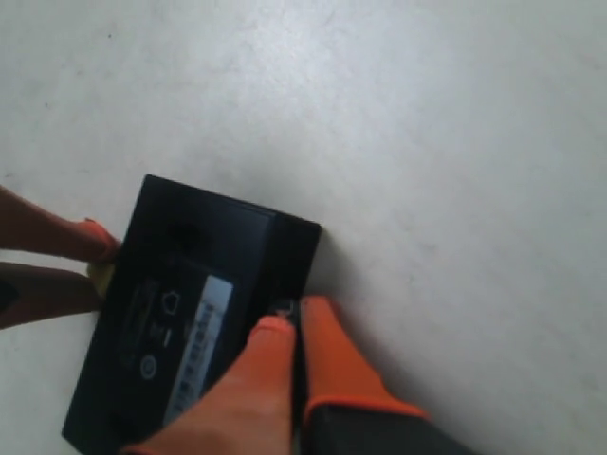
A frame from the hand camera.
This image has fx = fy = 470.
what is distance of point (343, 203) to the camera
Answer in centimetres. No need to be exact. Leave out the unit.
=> 13
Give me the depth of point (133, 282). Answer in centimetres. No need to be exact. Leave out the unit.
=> 13
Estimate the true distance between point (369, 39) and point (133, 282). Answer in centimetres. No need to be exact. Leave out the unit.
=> 10
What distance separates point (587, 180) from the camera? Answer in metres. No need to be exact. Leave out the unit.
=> 0.10
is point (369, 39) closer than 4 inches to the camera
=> no
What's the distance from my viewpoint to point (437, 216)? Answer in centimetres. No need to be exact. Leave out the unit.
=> 11
